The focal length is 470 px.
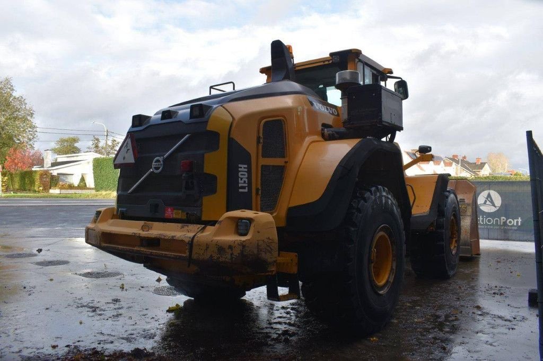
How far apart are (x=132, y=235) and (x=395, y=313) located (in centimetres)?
283

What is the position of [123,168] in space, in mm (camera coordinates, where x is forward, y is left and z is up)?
(4699, 1467, 118)

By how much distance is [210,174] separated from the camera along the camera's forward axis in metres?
3.89

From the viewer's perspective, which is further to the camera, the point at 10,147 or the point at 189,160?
the point at 10,147

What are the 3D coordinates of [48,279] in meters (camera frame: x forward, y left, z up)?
(6.47, 3.04, -1.36)

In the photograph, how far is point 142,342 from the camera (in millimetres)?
4078

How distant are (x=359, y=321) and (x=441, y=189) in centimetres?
314

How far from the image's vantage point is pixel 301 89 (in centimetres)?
459

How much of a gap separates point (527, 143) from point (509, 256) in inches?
265

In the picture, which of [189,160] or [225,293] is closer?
[189,160]

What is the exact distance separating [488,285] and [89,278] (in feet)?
18.1

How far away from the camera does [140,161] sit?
4512mm

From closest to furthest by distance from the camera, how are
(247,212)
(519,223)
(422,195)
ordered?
(247,212)
(422,195)
(519,223)

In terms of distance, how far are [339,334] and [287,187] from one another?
141 centimetres

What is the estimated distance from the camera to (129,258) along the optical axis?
435cm

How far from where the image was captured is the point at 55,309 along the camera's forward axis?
5023mm

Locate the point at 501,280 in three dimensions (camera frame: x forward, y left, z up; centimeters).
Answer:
(679, -330, -144)

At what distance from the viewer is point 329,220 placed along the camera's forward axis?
386 centimetres

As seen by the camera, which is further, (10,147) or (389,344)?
(10,147)

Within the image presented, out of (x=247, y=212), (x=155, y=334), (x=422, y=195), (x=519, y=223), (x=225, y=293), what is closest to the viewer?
(x=247, y=212)

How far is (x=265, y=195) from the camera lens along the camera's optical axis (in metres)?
4.00

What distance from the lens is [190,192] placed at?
3.95m

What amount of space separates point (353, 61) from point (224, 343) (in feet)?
10.9
